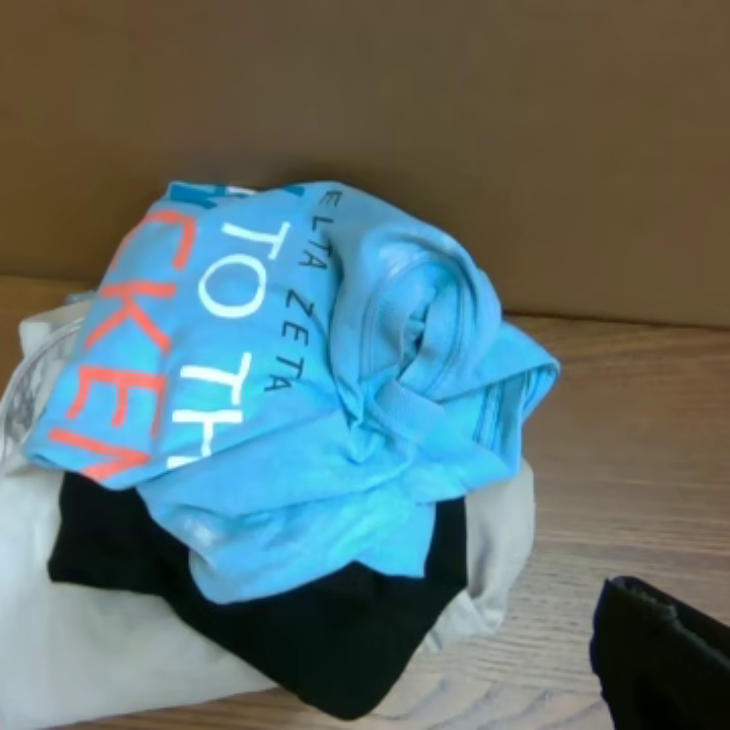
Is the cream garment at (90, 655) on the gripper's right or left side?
That's left.
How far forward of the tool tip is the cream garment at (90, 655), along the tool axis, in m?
Around 0.172 metres forward.
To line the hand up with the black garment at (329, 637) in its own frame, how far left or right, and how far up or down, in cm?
Shift 2.3 centimetres to the right and 19.0 centimetres down.
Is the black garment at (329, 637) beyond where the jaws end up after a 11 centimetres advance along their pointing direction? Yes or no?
yes
